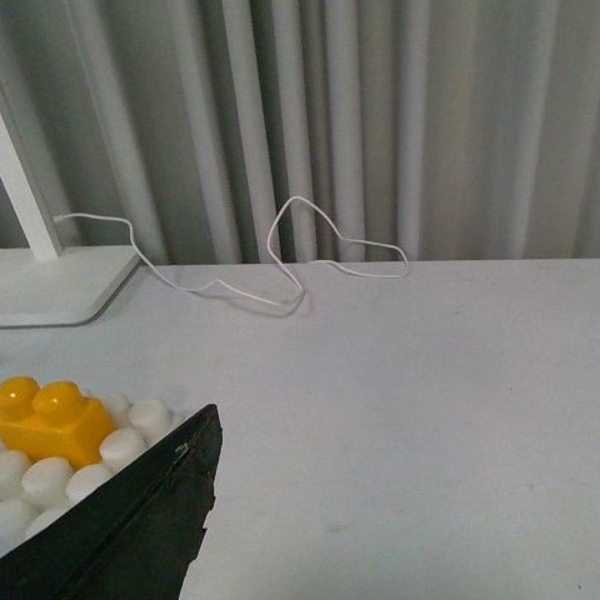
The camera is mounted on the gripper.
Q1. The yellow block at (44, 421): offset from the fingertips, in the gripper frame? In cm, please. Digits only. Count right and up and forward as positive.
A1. -21.3, -14.6, 15.2

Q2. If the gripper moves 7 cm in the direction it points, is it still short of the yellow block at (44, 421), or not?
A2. yep

